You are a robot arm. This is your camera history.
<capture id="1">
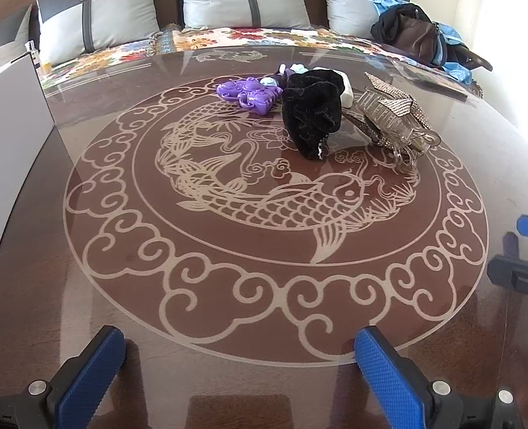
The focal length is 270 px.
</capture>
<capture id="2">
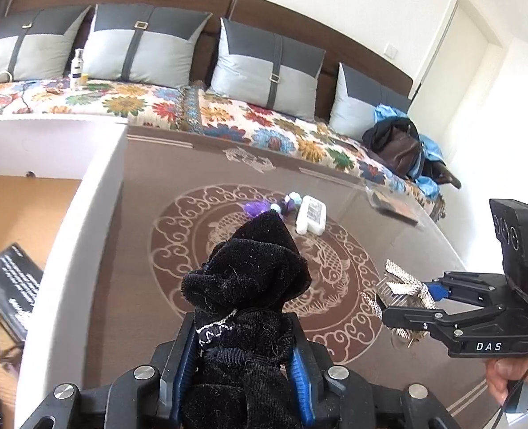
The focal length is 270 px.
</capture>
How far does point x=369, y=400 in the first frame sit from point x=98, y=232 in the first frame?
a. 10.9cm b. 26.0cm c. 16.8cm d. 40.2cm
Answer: c
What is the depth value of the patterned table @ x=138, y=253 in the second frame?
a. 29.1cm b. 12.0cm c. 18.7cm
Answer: a
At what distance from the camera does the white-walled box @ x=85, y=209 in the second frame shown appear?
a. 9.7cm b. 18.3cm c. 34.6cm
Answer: b
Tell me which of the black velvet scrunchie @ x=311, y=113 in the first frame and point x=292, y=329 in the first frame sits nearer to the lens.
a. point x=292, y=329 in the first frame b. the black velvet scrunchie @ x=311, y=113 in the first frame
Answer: a
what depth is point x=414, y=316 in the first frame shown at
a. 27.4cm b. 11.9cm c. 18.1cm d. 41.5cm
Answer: b
